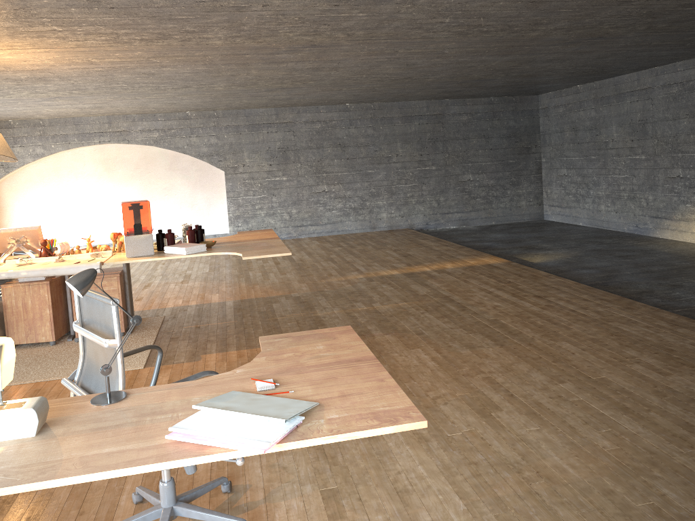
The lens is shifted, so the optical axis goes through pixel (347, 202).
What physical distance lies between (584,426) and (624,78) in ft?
26.7

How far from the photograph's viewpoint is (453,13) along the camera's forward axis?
15.5ft

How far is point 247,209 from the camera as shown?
1132 cm

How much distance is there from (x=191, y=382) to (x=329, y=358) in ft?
1.53

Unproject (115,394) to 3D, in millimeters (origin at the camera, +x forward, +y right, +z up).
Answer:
(1857, -718, -596)

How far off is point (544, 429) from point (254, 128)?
29.7 feet

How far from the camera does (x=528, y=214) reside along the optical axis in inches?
492

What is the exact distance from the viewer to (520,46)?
6412mm

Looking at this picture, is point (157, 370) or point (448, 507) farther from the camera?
point (157, 370)

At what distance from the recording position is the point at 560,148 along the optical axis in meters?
11.8

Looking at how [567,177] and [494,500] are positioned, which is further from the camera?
[567,177]

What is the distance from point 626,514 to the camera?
7.50 ft

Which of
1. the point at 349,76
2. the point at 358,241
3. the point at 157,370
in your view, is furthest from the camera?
the point at 358,241

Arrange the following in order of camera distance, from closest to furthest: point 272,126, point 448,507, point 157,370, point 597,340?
point 448,507 < point 157,370 < point 597,340 < point 272,126

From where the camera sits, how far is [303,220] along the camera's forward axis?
1155 cm

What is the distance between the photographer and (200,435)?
1486 millimetres

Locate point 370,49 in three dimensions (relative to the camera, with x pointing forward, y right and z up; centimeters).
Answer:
(603, 23, 153)

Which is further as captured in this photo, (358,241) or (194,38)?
(358,241)

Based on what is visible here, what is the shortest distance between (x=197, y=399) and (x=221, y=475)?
122 centimetres

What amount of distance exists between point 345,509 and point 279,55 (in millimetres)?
4525

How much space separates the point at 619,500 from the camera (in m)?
2.38

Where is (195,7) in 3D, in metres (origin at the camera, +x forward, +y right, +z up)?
(4.03, -1.02, 1.31)

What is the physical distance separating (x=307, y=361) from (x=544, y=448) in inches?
57.3
